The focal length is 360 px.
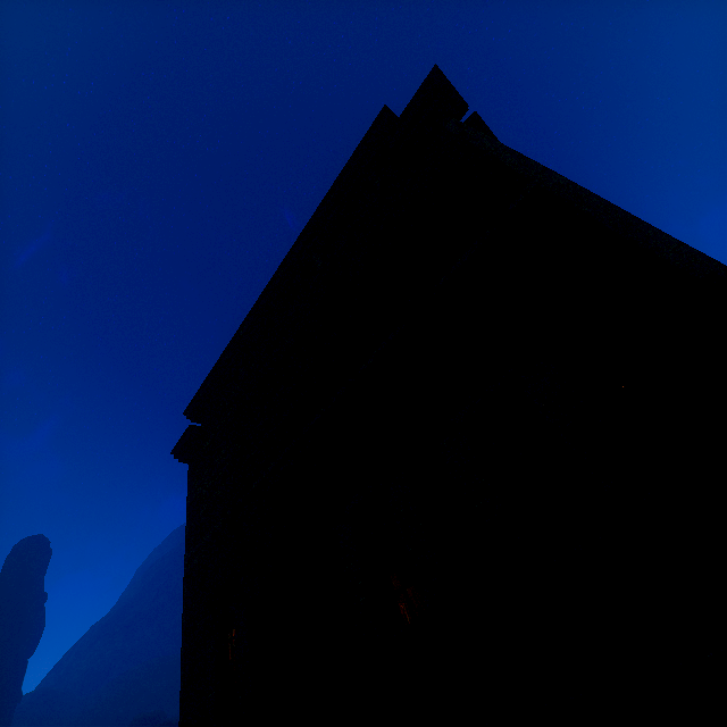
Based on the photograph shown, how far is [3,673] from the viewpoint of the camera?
5081 cm

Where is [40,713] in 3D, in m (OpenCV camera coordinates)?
(-53.57, 58.08, 60.25)

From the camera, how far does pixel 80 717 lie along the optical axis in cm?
5916

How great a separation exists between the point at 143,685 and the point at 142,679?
1538 millimetres

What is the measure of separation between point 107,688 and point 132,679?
4782 millimetres

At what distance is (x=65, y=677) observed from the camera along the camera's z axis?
245 feet

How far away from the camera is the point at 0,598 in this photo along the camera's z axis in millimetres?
56594

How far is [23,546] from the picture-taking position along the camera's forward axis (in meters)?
62.0

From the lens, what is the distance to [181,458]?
10.1m

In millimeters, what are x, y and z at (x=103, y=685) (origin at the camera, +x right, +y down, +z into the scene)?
(-50877, 63123, 71250)

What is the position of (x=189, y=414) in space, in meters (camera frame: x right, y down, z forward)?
(-4.95, 1.43, 10.31)

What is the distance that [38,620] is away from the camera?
57.9m

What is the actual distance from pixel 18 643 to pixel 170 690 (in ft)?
79.2

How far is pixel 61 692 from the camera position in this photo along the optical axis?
65.5m

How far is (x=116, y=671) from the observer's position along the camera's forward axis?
73.7 meters

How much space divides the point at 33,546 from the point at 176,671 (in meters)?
33.2
